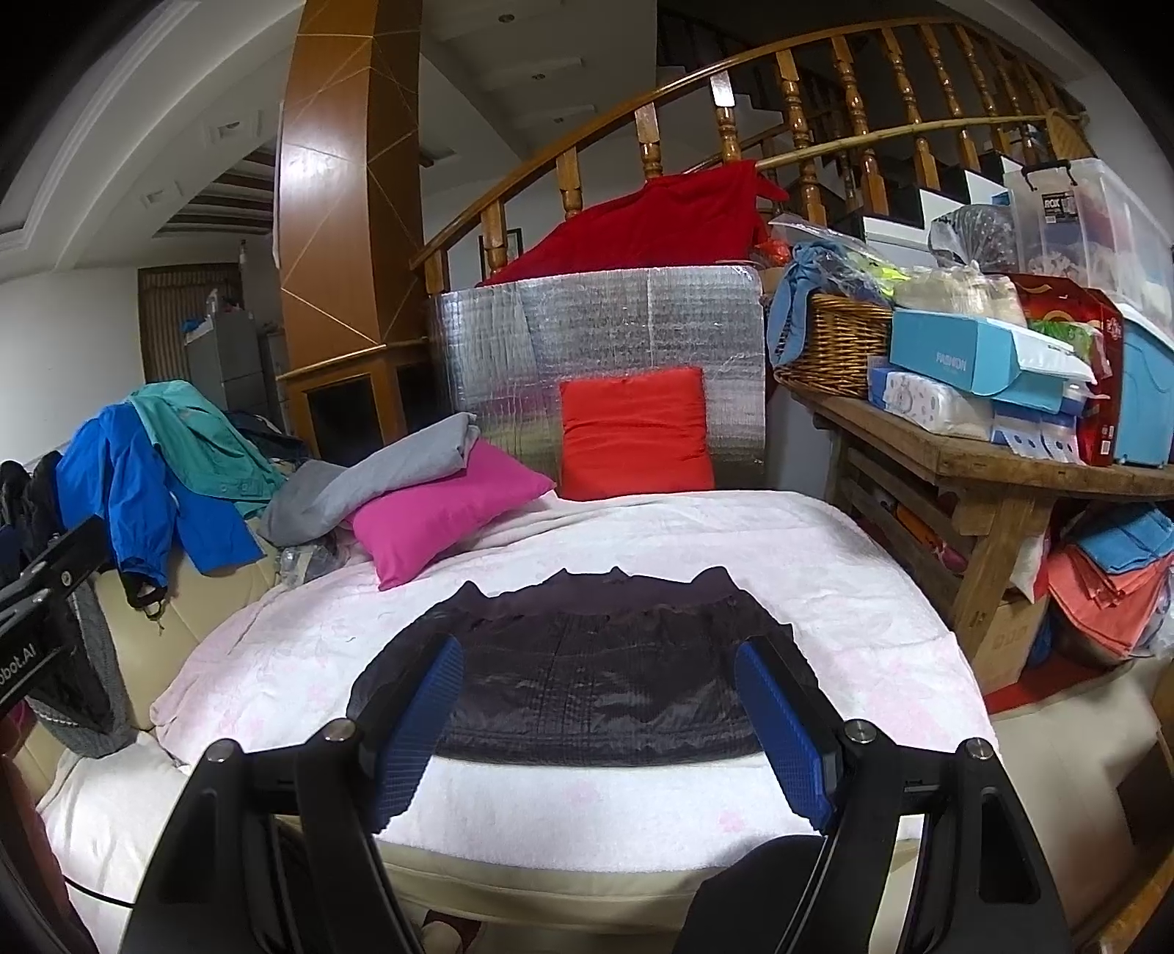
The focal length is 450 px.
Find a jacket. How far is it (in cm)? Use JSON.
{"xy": [213, 461], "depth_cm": 73.7}
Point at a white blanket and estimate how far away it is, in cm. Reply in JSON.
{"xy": [275, 674], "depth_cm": 55.1}
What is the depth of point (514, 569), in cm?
80.3
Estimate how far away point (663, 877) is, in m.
0.323
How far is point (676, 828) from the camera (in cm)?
34.9
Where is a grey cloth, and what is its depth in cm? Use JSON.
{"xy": [320, 494], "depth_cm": 90.3}
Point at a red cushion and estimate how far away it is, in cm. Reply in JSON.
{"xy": [633, 435], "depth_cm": 117.0}
